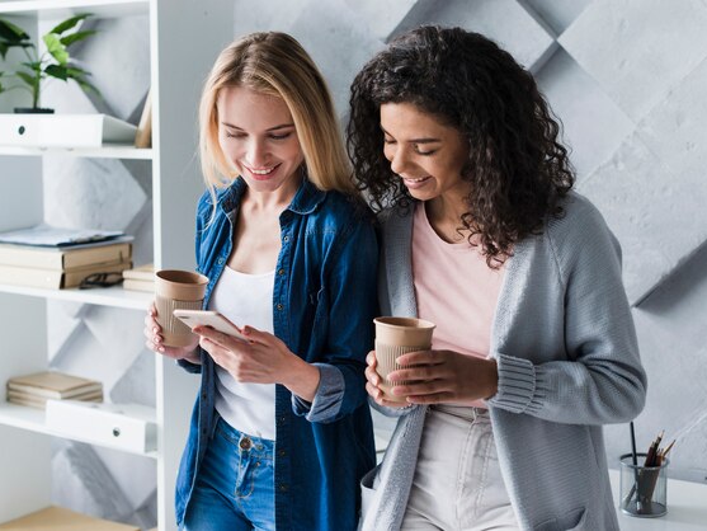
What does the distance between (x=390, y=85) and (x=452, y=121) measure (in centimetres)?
11

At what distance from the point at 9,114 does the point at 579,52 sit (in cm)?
132

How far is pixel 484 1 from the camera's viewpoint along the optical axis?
7.20 feet

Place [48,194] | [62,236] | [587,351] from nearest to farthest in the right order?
[587,351] → [62,236] → [48,194]

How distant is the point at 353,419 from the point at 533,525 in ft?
1.29

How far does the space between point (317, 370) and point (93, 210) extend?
4.96 ft

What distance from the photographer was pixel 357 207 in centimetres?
167

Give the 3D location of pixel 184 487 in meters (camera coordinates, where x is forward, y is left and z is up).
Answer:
(1.76, 0.30, -0.39)

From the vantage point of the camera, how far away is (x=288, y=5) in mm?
2452

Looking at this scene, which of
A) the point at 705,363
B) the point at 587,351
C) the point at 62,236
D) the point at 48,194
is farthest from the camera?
the point at 48,194

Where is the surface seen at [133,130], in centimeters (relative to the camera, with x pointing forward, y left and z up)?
(235, 51, 32)

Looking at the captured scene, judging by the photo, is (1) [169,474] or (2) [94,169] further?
(2) [94,169]

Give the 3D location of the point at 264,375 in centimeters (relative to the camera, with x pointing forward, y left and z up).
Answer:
(153, 14, -17)

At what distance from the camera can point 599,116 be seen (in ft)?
6.89

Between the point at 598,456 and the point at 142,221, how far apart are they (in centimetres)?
163

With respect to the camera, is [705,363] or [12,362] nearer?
[705,363]

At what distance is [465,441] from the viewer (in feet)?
4.98

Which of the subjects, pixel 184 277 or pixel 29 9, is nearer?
pixel 184 277

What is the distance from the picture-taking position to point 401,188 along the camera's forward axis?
5.41 feet

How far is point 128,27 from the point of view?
107 inches

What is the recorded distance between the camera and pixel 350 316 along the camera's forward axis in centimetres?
163

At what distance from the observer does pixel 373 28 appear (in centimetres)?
231

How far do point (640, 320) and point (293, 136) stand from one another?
0.91m
